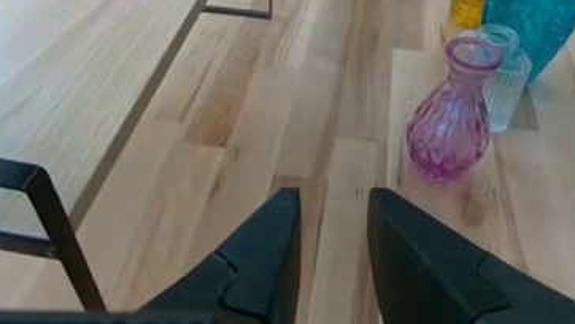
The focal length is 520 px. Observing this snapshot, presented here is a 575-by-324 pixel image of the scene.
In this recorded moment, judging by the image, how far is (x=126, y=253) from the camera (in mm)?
357

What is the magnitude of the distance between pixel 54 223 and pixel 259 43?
382 millimetres

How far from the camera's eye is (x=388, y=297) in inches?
3.56

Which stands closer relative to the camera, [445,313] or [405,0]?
[445,313]

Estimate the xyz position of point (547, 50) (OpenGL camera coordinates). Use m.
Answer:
(0.232, 0.100, -0.449)

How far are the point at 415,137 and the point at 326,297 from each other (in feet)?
0.457

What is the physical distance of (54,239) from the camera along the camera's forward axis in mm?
187

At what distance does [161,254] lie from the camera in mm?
357

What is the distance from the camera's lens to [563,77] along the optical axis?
1.654ft

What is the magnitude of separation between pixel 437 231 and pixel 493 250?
31.1 cm

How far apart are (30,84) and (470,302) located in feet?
0.806

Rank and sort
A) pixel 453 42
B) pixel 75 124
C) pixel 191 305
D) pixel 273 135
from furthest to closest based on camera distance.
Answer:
pixel 273 135, pixel 453 42, pixel 75 124, pixel 191 305

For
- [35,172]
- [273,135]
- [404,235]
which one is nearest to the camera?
[404,235]

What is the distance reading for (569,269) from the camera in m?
0.356

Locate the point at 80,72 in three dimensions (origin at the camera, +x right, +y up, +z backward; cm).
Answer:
(-10.5, 4.5, -25.8)

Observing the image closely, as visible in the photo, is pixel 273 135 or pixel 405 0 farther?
pixel 405 0

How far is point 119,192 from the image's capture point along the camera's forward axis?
15.45 inches

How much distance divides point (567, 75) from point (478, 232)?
0.239m

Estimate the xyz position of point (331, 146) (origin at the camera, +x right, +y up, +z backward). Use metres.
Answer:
(0.036, 0.013, -0.431)

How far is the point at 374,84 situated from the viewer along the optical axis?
48.8 cm

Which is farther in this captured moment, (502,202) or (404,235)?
(502,202)

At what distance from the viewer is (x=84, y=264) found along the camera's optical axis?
21.0 centimetres

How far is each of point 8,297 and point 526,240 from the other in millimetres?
351
